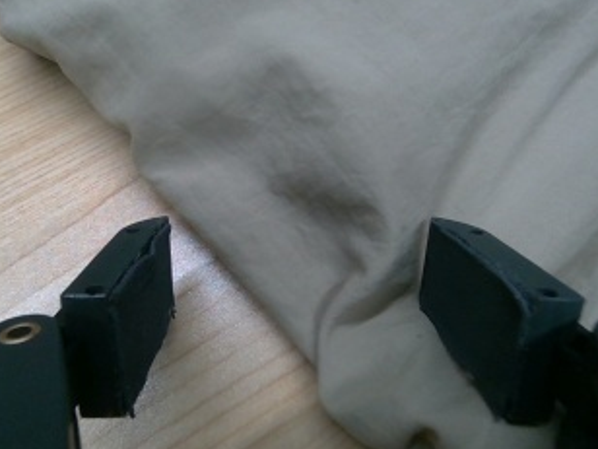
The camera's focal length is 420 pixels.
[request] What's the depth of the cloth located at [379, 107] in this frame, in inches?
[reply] Roughly 4.5 inches
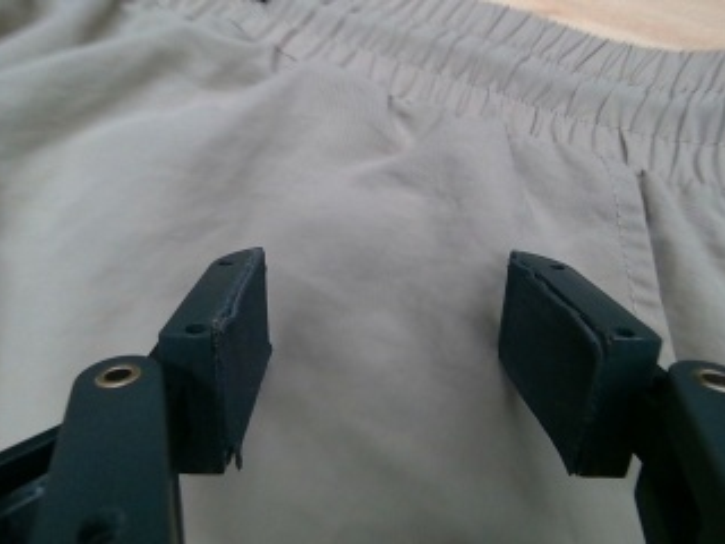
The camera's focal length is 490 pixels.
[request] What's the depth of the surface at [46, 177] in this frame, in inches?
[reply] Roughly 6.3 inches
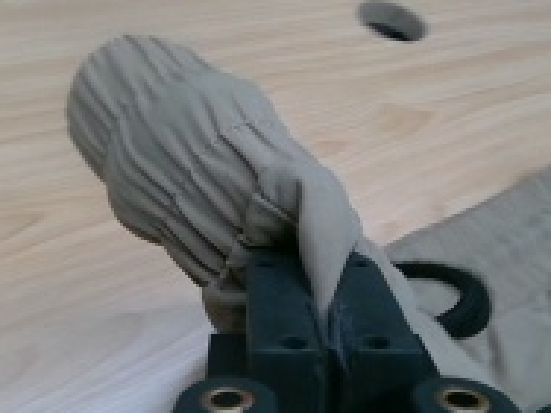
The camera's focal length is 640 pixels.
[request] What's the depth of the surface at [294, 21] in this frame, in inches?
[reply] Roughly 16.5 inches
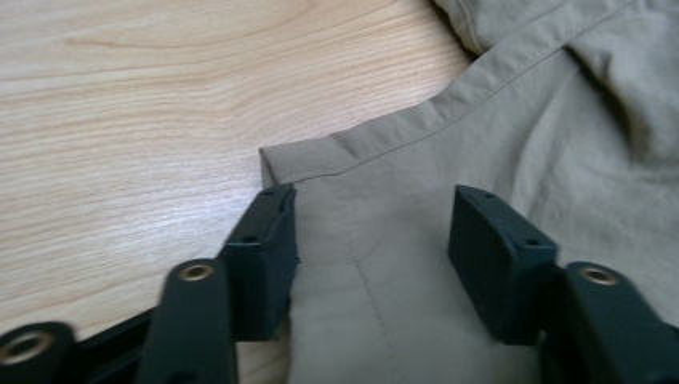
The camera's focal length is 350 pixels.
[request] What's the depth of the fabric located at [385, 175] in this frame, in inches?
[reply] Roughly 4.1 inches
